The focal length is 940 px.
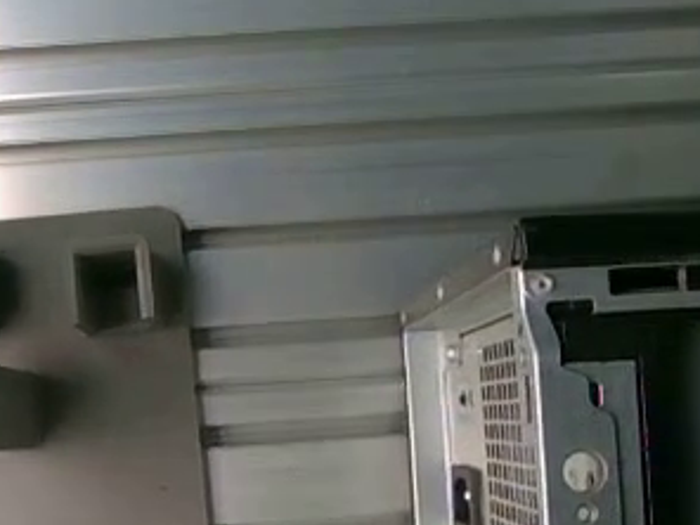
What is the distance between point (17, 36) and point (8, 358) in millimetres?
131

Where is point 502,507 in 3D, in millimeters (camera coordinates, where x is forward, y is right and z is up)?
(292, 48, -77)

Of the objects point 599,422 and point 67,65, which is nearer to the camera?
point 599,422

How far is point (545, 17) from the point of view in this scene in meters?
0.403

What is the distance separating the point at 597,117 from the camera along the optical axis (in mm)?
399

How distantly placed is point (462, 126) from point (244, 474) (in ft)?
0.543

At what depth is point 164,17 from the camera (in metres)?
0.388

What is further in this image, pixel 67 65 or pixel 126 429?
pixel 67 65

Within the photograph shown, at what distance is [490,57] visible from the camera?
39.9 cm

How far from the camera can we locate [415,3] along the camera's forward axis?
39.9 centimetres

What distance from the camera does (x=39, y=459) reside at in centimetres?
35.0

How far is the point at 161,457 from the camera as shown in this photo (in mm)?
356

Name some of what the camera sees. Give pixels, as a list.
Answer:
- case (516, 509)

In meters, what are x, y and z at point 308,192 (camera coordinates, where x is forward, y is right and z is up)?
(0.384, -0.017, 0.027)

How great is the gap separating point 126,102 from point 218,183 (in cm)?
5.0

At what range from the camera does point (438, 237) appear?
386 millimetres

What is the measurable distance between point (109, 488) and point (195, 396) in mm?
49

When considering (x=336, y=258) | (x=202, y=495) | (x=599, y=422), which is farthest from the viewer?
(x=336, y=258)
